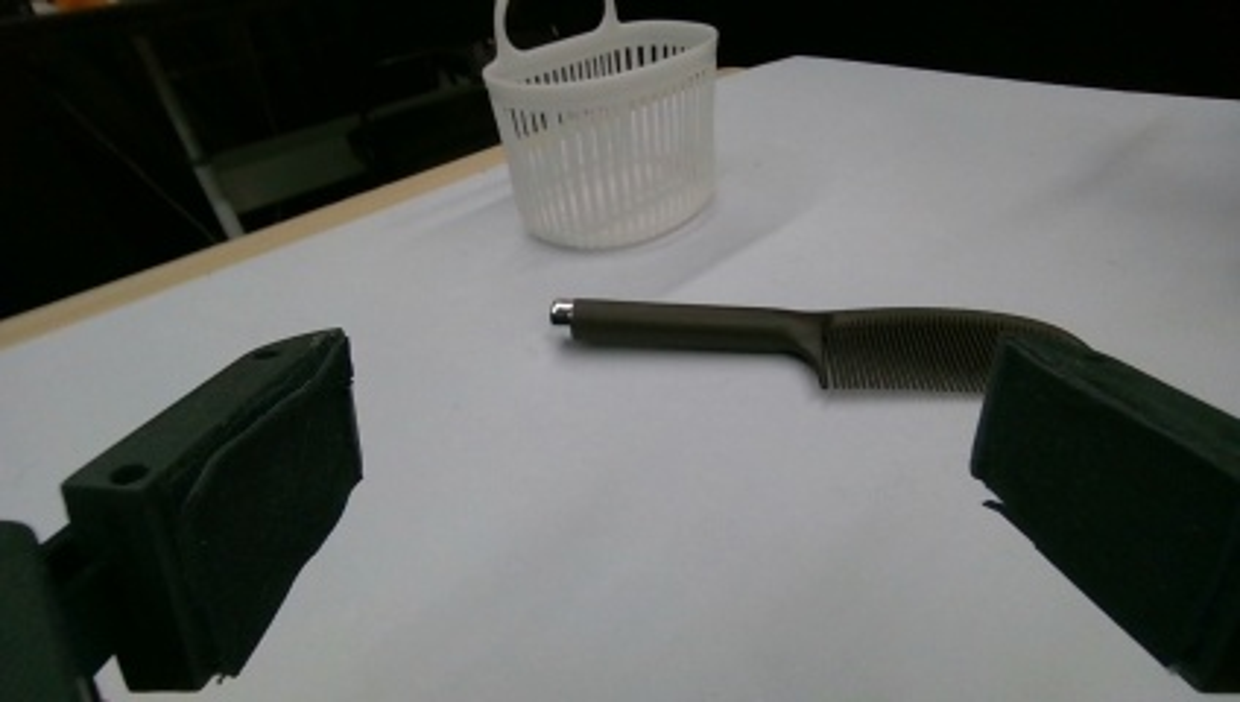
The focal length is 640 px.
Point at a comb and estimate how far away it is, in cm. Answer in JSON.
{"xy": [919, 349], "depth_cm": 25.4}
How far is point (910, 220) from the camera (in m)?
0.355
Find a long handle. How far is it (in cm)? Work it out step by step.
Location: (653, 326)
Endpoints: (551, 311), (821, 340)
Size in pixels = sqrt((821 - 551)^2 + (340 - 311)^2) = 272 px
Actual size ≈ 11.5 cm
Depth = focal length * actual size / size in pixels = 640 * 11.5 / 272 = 27.1 cm
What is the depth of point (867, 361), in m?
0.252
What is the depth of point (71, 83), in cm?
142.2
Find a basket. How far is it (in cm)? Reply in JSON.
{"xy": [600, 95], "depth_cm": 30.1}
